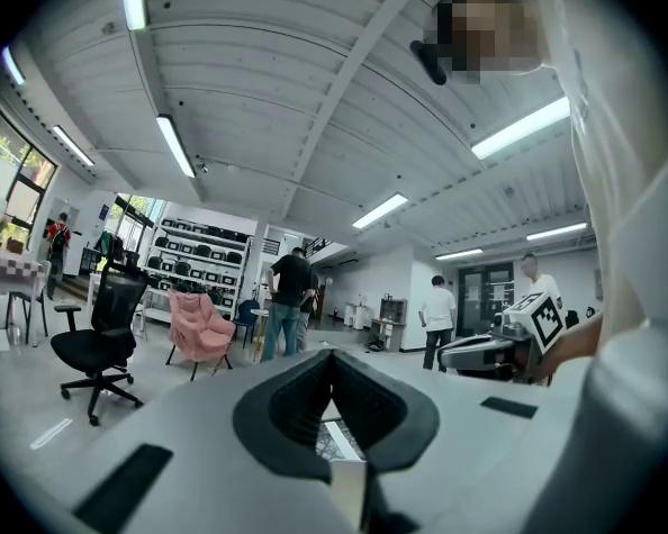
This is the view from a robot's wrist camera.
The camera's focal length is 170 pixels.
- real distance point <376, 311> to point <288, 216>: 3.6 meters
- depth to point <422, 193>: 2.5 meters
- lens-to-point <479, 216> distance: 2.6 meters
